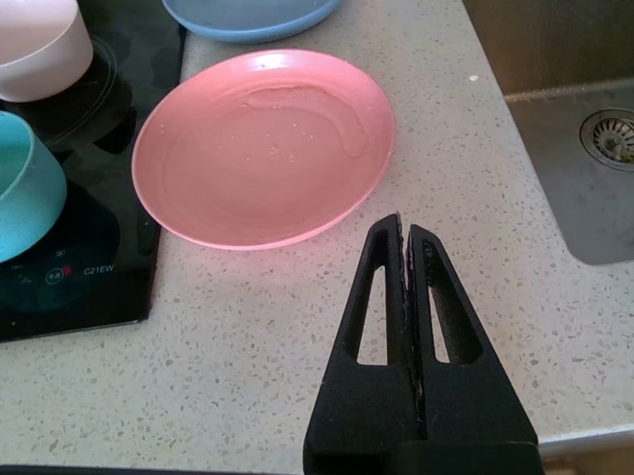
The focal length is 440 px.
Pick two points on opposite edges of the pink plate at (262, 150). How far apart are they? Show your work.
True size ≈ 19.9 cm
Opposite edges: (132, 163), (395, 137)
Size in the image = sqrt((395 - 132)^2 + (163 - 137)^2) = 264 px
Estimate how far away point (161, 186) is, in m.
0.334
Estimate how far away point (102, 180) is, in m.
0.364
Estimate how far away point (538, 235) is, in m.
0.303
